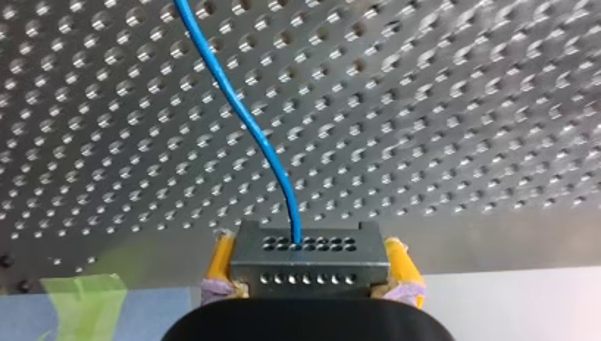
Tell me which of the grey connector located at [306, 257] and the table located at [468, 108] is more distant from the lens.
The table
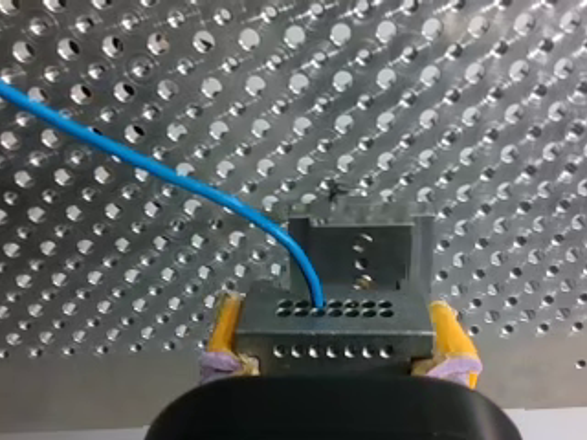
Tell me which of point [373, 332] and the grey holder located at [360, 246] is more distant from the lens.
The grey holder located at [360, 246]
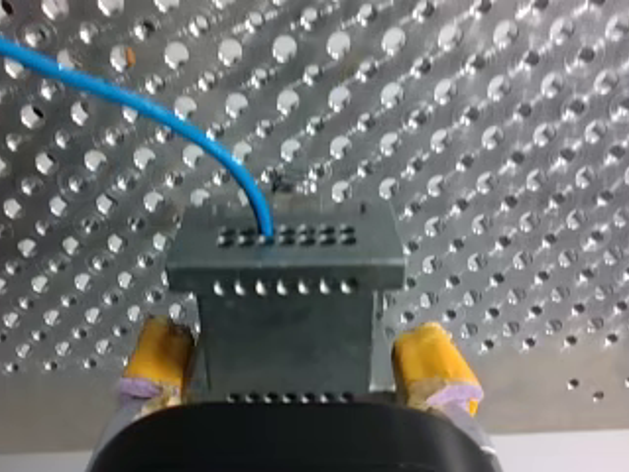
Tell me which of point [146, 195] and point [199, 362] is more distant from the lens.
Point [146, 195]
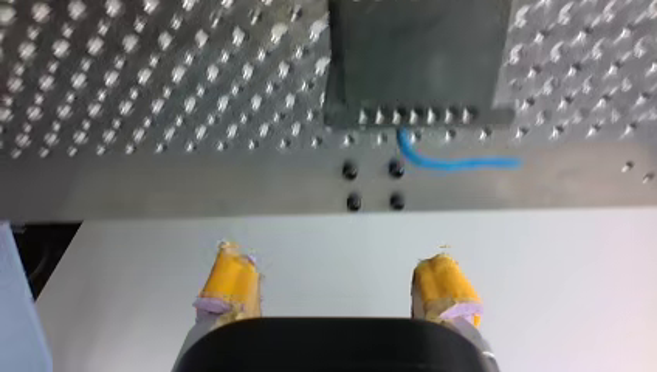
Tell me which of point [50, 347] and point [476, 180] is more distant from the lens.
Point [50, 347]
